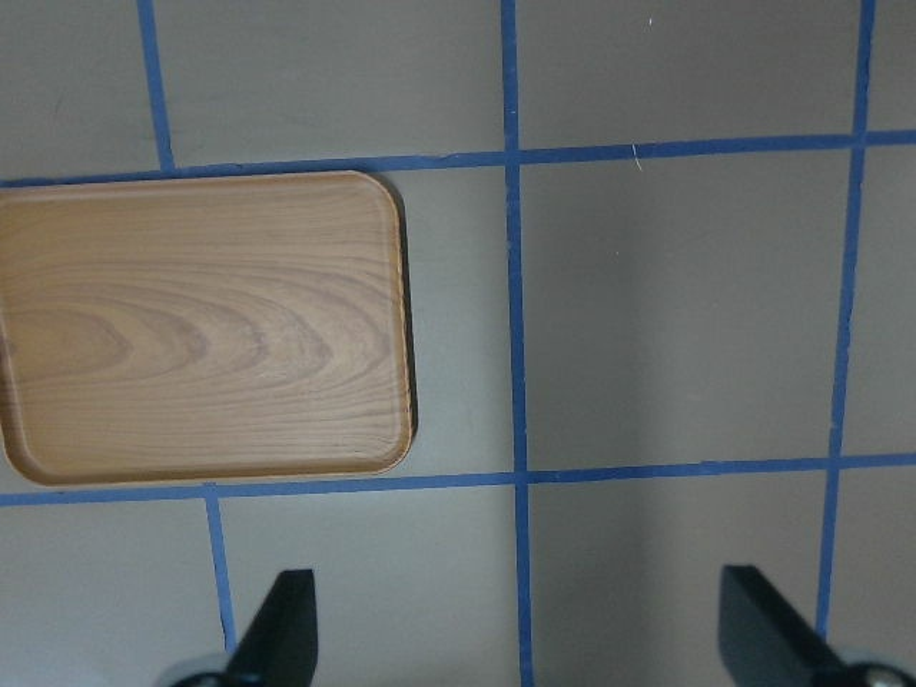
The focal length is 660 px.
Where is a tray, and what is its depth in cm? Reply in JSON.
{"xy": [202, 328], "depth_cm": 48.6}
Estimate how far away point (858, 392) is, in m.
0.50
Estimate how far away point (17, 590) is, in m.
0.53
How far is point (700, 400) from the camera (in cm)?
49.8
